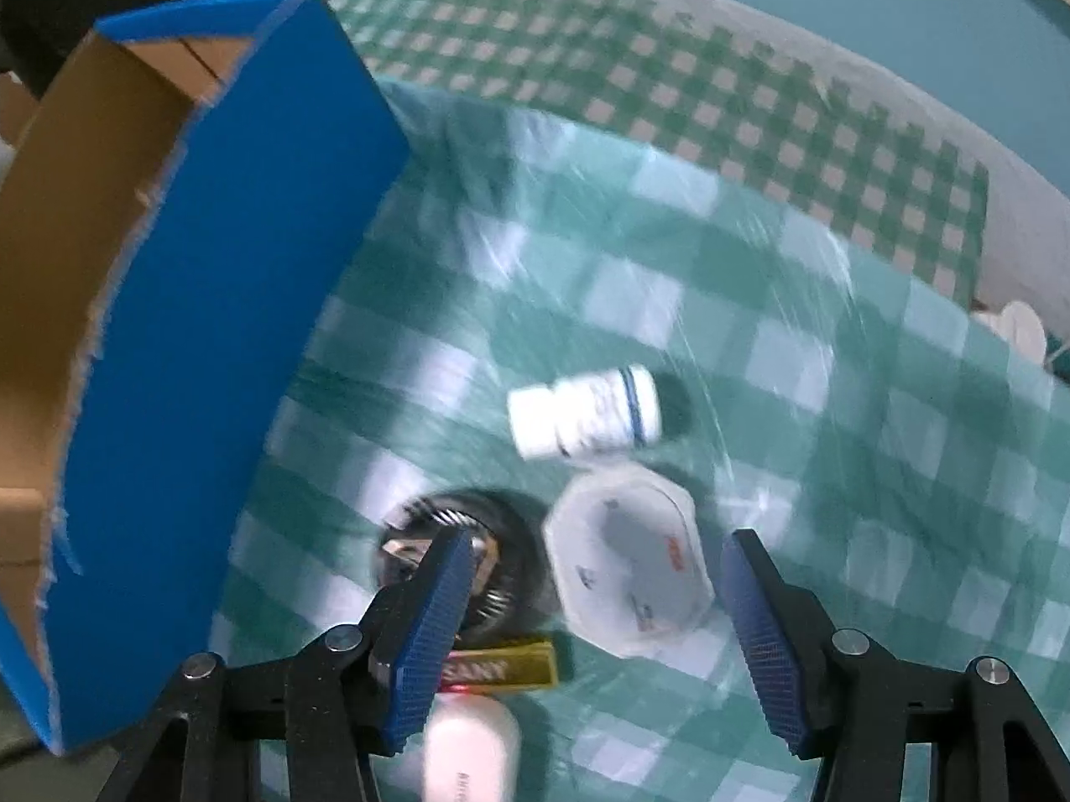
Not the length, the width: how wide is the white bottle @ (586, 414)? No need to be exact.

approx. 3 cm

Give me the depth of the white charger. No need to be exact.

approx. 16 cm

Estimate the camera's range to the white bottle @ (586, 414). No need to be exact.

approx. 17 cm

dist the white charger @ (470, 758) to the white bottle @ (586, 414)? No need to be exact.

approx. 14 cm

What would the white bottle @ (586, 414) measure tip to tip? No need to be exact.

approx. 5 cm

